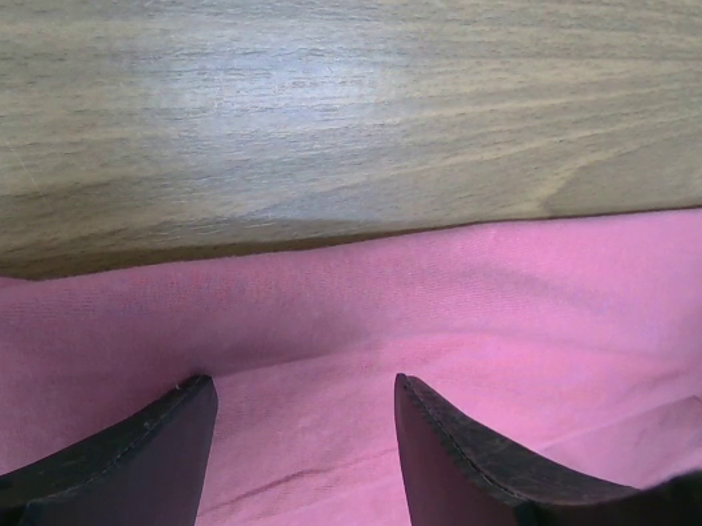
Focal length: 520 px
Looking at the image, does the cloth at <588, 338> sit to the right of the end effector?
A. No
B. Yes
B
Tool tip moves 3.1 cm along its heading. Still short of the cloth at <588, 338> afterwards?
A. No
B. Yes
B
